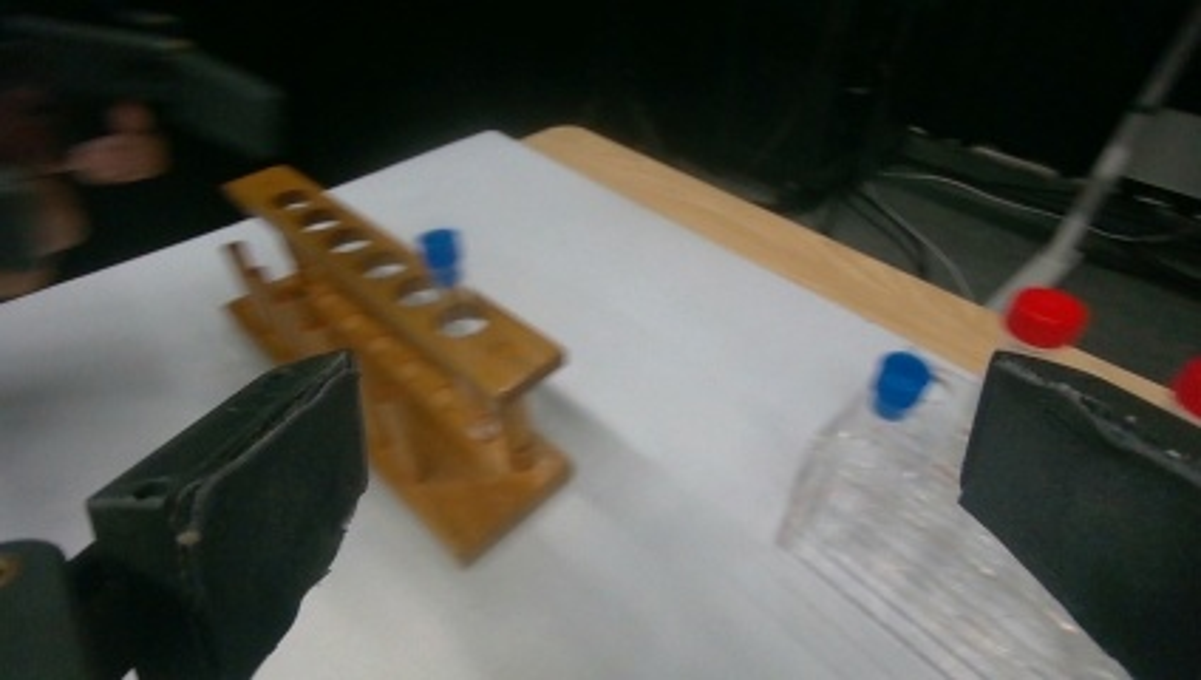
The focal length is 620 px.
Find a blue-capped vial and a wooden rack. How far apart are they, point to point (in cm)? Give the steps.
Blue-capped vial: at (902, 383), depth ~ 19.1 cm
Wooden rack: at (412, 375), depth ~ 33.4 cm
Gap across the image ~ 19.6 cm
Depth gap = 33.4 - 19.1 = 14.3 cm
Straight-line distance = sqrt(gap across the image**2 + depth gap**2) = sqrt(19.6**2 + 14.3**2) = 24.3 cm
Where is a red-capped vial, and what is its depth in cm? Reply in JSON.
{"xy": [1043, 315], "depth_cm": 19.6}
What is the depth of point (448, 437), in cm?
30.2
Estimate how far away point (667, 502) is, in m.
0.291
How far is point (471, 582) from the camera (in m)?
0.262
